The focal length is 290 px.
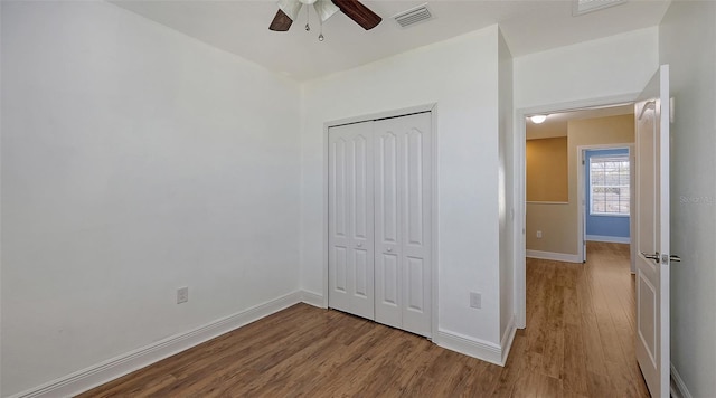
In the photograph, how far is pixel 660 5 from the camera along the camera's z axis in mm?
2043

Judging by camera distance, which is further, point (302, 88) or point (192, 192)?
point (302, 88)

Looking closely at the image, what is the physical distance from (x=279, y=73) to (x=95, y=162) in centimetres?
197

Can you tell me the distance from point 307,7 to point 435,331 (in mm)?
2826

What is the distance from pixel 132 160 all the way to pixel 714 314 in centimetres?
368

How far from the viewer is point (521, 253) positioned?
2885 mm

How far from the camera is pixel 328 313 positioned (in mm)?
3250

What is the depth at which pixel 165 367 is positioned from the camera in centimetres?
223

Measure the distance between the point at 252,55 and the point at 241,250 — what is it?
1942 millimetres

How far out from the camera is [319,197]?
3477mm

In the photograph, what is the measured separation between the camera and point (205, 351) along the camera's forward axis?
8.07ft

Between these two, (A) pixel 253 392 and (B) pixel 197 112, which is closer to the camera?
(A) pixel 253 392

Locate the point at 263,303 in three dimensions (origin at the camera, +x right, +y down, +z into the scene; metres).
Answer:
(-1.02, 1.13, 3.13)

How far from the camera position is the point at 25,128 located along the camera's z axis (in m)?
1.75

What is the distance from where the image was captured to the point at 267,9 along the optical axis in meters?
2.11

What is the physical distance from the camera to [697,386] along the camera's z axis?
63.4 inches

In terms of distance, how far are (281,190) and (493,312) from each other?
2442 mm

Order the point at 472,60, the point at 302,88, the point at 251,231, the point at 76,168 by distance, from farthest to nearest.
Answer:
the point at 302,88
the point at 251,231
the point at 472,60
the point at 76,168

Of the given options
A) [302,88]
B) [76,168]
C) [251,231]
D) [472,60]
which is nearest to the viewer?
[76,168]

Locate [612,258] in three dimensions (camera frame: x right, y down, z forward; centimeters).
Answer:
(504, 118, 574)

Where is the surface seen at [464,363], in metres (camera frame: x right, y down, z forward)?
(0.84, 1.30, 2.28)

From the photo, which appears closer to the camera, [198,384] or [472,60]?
[198,384]

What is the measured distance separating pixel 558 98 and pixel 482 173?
1122 millimetres
